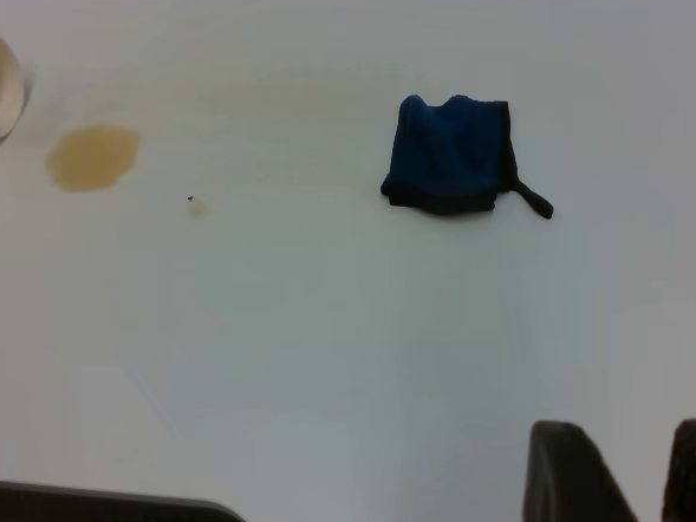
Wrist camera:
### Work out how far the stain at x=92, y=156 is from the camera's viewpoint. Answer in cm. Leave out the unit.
62.7

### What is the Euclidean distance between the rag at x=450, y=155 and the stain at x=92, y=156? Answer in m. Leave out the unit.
0.308

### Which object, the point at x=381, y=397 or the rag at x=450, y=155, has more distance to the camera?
rag at x=450, y=155

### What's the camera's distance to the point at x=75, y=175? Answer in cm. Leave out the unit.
61.5

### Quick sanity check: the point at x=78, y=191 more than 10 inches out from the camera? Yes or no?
Yes

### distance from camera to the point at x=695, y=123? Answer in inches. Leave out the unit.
25.1

